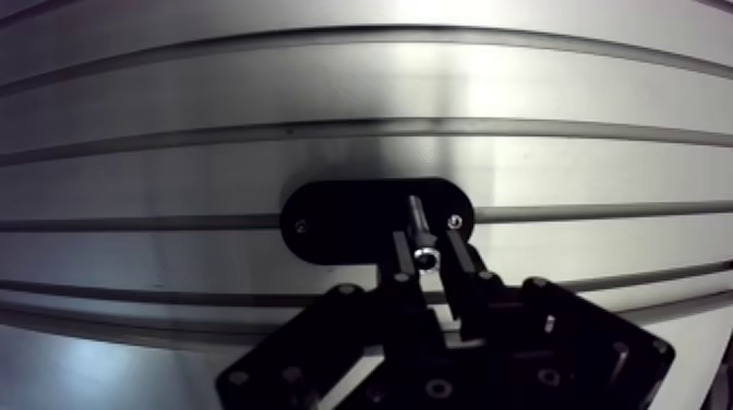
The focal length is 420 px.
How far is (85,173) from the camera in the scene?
0.23 metres

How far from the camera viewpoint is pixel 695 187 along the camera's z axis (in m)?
0.22

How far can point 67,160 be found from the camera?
225 millimetres

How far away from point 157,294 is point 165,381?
0.07 m

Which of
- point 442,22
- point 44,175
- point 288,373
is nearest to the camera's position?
point 288,373

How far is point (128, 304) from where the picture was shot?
0.25 meters

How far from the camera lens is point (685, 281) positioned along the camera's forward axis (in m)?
0.24

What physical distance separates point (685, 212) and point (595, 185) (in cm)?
9.1

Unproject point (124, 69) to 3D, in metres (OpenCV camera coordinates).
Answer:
(-0.132, -0.082, 0.210)

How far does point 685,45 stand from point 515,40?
0.426 feet

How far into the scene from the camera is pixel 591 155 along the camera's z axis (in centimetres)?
21.7

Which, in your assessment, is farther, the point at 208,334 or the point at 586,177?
the point at 208,334

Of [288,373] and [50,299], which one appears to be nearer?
[288,373]

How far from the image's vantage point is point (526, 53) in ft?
0.67

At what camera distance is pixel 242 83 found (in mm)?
212

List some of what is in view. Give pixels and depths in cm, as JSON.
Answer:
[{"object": "black oval plate", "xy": [337, 218], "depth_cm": 21.9}, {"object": "bolt", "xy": [417, 221], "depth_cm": 19.0}, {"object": "slotted table", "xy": [458, 86], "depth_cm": 20.9}]

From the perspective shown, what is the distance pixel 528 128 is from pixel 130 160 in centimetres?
23.2

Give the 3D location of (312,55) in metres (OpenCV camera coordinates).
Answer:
(-0.020, -0.080, 0.208)
